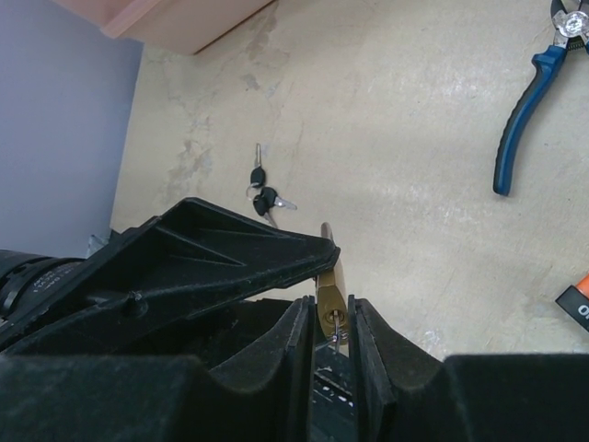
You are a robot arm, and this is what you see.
Prompt: If the gripper were to line up with the key seen at 269,195, would it shift left or right?
Response: left

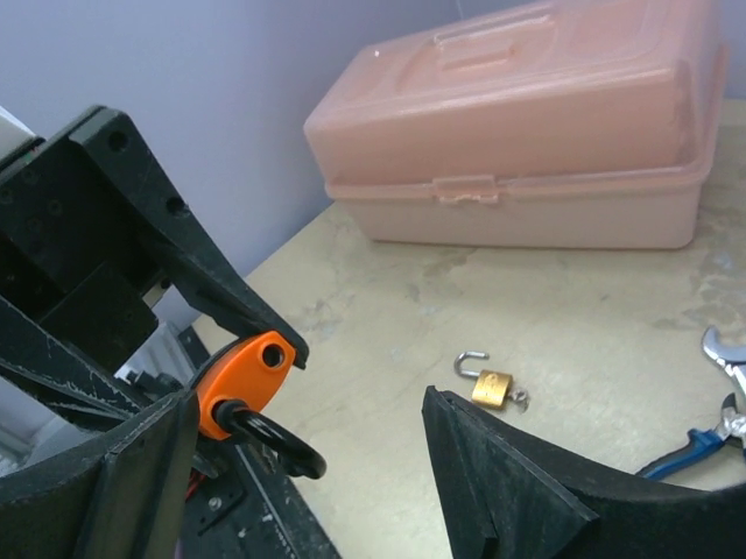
Prompt: If the gripper were to line up with the small brass padlock seen at 497,389, would it shift left or right?
Response: right

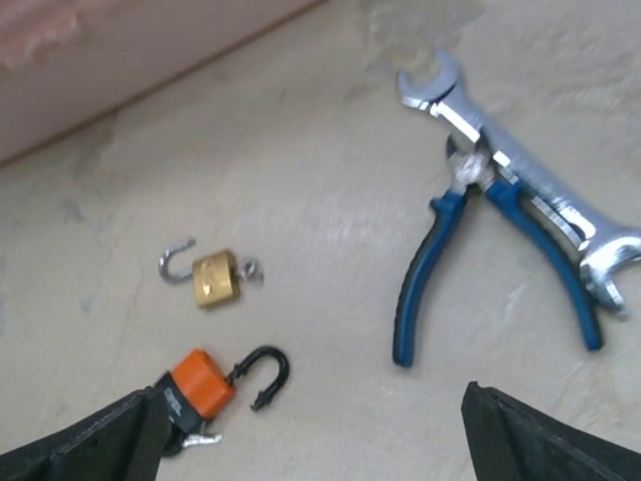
Prompt: If the gripper were to line up with the small brass padlock seen at 217,274, would it shift left or right?
Response: left

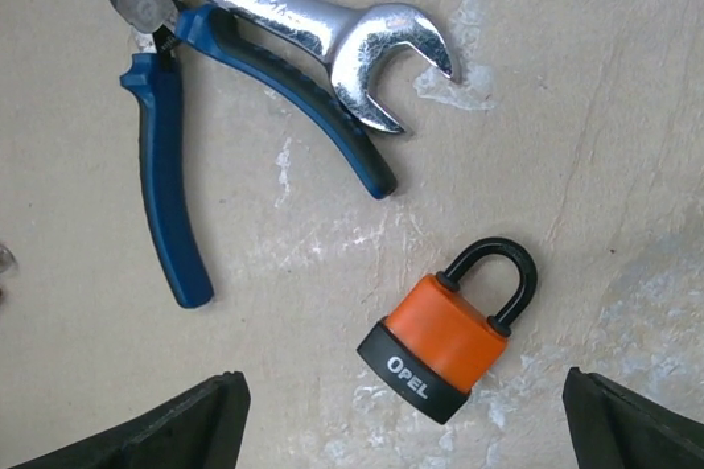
Prompt: If the gripper were to line up with the pliers, would it shift left or right?
Response: left

